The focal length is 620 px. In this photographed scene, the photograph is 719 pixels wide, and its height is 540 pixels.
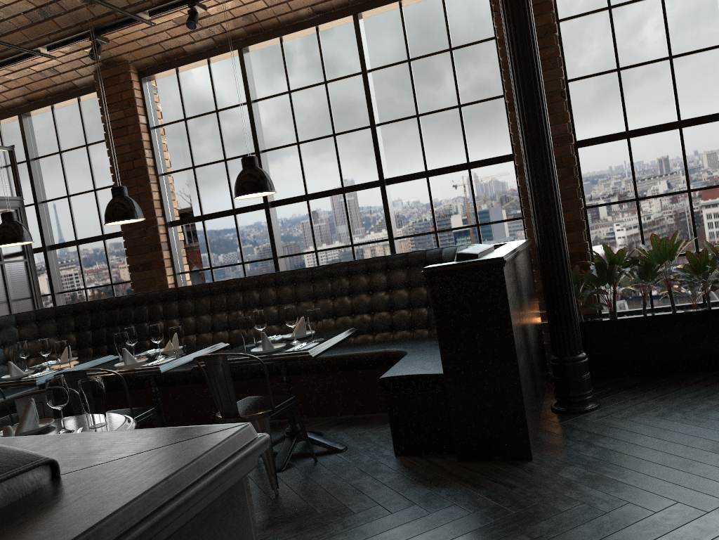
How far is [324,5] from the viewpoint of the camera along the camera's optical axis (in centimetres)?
575

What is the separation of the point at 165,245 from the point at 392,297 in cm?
273

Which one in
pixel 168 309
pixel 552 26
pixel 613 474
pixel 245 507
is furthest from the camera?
pixel 168 309

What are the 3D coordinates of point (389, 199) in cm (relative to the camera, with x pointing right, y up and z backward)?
(28, 66, -585)

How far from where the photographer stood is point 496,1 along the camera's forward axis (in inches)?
204

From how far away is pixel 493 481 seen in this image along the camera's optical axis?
3.28 meters

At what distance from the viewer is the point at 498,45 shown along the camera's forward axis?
523cm

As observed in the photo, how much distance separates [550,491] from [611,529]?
1.50 feet

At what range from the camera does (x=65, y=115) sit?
23.1 feet

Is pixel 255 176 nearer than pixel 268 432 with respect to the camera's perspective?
No

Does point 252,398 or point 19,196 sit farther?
point 19,196

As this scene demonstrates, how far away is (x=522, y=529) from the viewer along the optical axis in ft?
8.96

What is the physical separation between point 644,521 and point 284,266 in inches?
169

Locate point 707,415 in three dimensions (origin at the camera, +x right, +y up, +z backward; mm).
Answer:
(2078, -870, -3719)

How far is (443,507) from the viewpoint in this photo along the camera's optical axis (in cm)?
308

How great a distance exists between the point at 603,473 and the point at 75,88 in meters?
6.47

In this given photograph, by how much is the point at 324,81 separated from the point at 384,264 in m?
1.94

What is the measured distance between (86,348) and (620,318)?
5.09 meters

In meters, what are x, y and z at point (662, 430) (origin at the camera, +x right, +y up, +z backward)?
(1.75, -0.93, -3.60)

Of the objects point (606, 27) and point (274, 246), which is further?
point (274, 246)

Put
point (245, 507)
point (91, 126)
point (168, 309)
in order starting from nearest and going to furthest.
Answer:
point (245, 507)
point (168, 309)
point (91, 126)

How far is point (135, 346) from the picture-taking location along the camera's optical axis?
6212 mm

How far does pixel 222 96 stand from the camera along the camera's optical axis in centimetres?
635
